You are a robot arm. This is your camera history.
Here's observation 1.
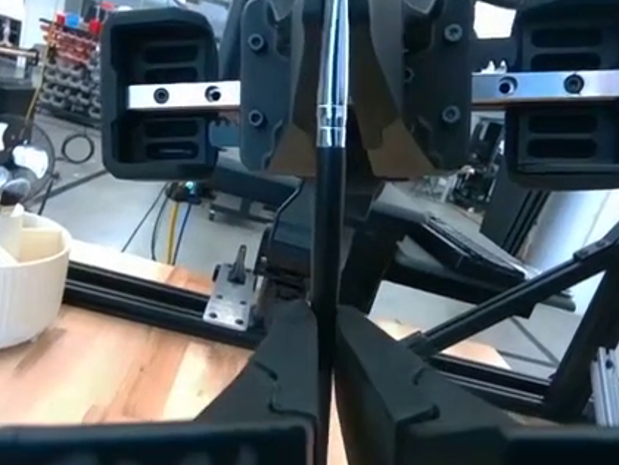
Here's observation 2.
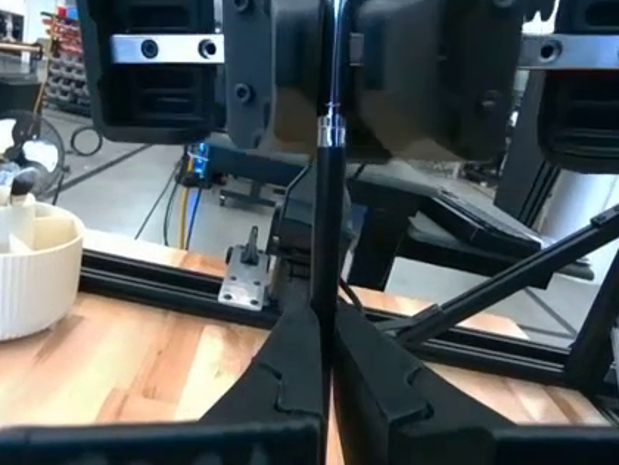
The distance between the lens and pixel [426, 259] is 0.87 m.
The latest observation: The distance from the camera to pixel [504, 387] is 0.54 m.
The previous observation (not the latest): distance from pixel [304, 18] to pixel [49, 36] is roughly 5.08 m
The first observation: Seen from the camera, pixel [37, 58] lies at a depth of 4.26 m.
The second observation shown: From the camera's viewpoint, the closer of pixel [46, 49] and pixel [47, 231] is pixel [47, 231].
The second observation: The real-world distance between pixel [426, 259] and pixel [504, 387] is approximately 0.36 m.
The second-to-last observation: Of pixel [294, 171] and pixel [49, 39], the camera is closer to pixel [294, 171].
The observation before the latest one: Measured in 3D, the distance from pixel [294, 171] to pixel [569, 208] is 4.00 m.
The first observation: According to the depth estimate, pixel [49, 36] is 4.23 m from the camera.
